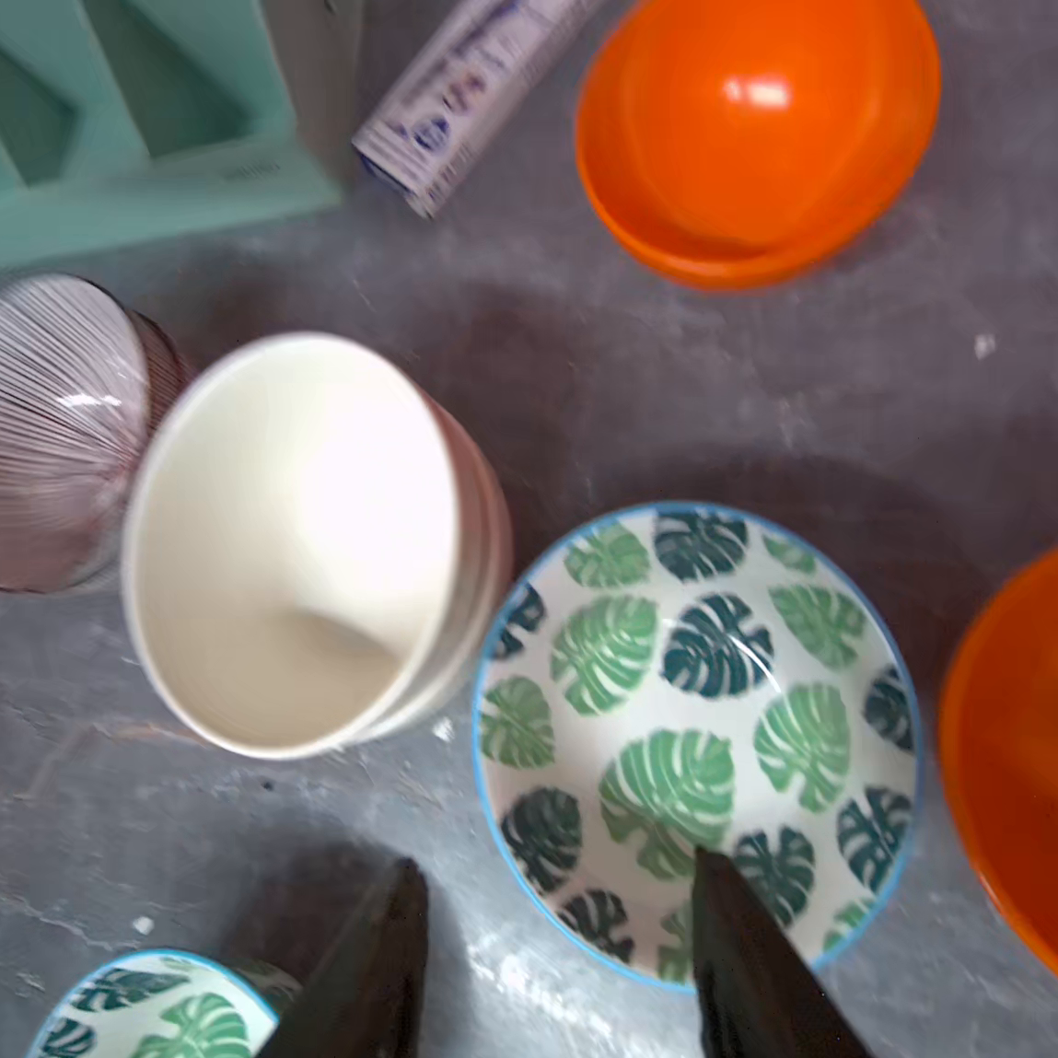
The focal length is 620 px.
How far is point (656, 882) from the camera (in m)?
0.190
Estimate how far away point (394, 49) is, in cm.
32.0
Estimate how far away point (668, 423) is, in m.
0.247
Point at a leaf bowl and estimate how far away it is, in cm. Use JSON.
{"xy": [698, 696], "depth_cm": 21.5}
